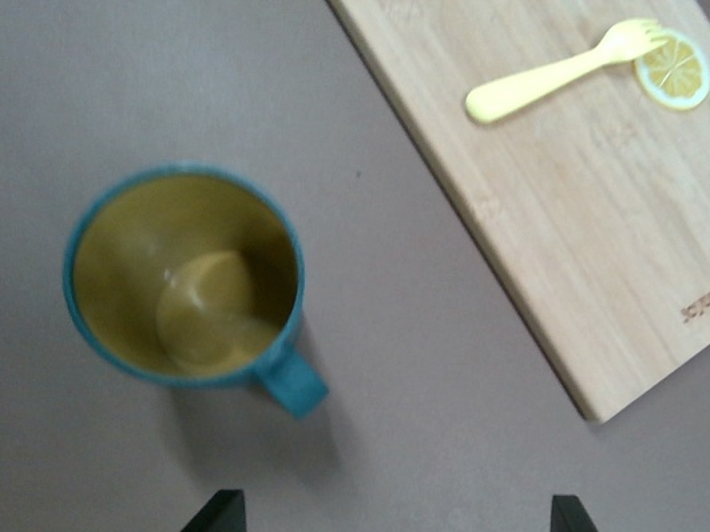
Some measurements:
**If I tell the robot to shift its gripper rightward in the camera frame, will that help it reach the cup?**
No

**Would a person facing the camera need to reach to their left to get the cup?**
No

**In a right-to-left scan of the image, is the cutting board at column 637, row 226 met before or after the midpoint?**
Before

